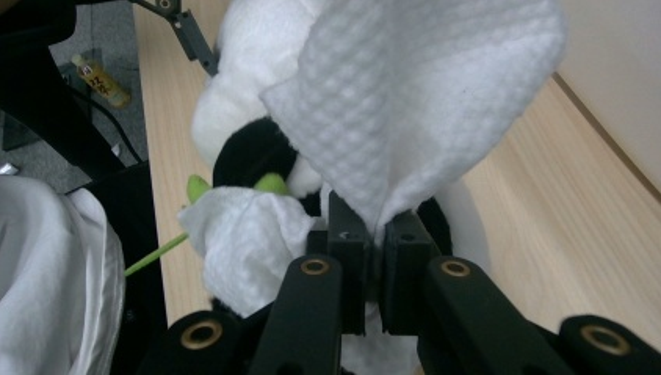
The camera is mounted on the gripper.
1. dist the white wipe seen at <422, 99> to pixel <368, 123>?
0.016 m
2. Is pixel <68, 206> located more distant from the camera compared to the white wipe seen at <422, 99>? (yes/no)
yes
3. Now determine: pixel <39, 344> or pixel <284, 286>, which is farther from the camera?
pixel <39, 344>
